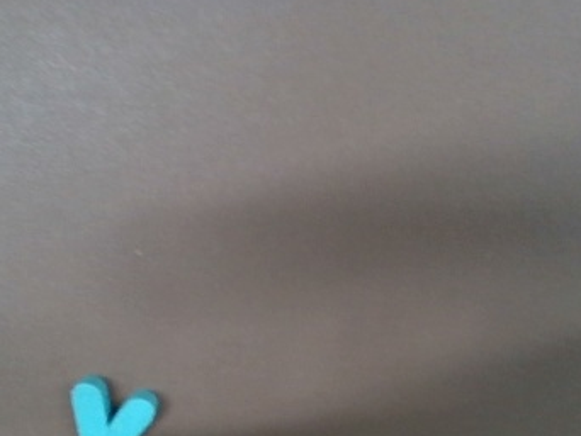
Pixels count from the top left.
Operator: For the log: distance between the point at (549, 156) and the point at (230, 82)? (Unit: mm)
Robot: The 3D distance between the point at (549, 156) and the point at (230, 82) comes to 88 millimetres.
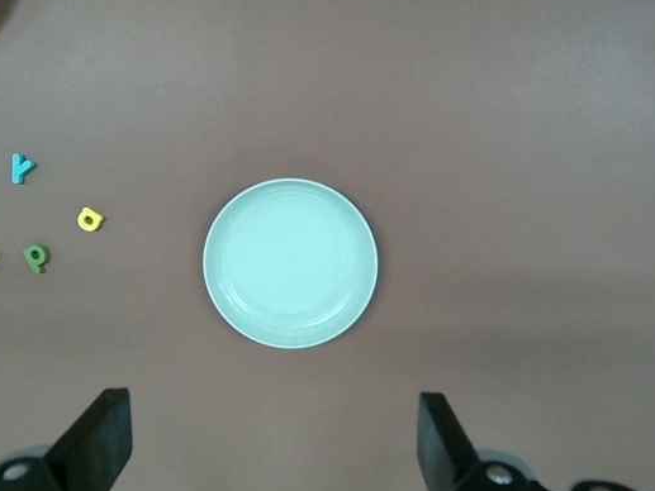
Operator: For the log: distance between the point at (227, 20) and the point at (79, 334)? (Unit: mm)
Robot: The 3D distance between the point at (227, 20) and the point at (79, 334) comes to 416 millimetres.
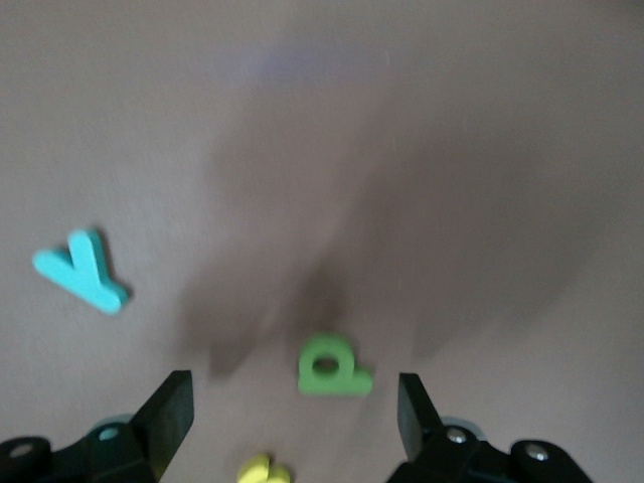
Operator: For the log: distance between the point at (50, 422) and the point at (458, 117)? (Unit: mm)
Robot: The 3D distance between the point at (50, 422) and the point at (458, 117) comes to 215 millimetres.
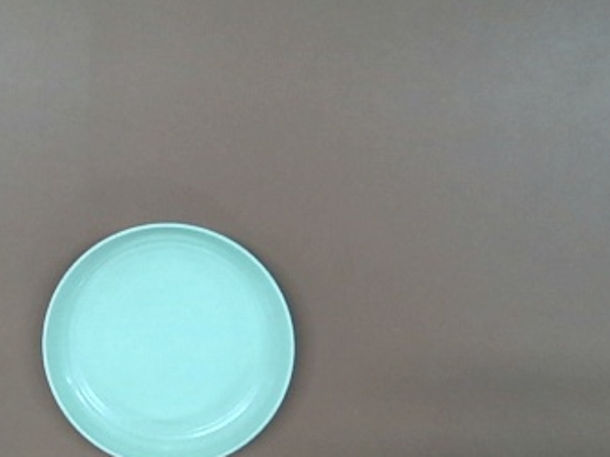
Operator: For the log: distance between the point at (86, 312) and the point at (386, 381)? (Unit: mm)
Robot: The 3D distance between the point at (86, 312) and the point at (386, 381) comes to 251 millimetres.
